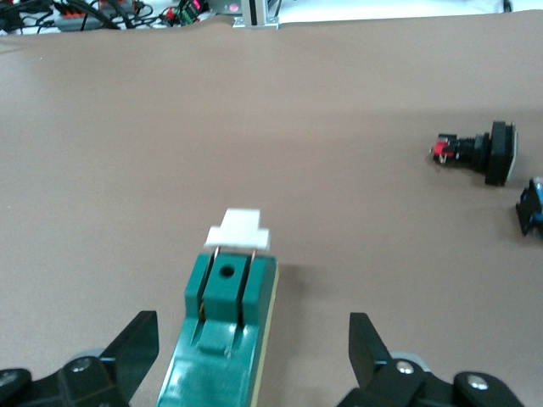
Pixel [209, 225] and the switch at pixel [224, 339]: distance? Roughly is fine.
118 mm
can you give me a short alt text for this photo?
a robot gripper's view of a green part with a white t-shaped piece at its end, with small dark components off to the right on a plain table.
Range to the switch at pixel [224, 339]? Roughly is fine.
172 mm
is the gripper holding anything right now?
no, the black fingers are open and don't seem to be holding anything.
Depth reading at the white lever at pixel [238, 231]? Roughly is fine.
204 mm
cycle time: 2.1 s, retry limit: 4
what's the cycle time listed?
the cycle time is 2.1 s.
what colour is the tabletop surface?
it's a beige or tan colour.
Measure the straight-line distance from pixel [193, 335] to the white lever at pixel [238, 231]. Roughly is fine.
65 mm
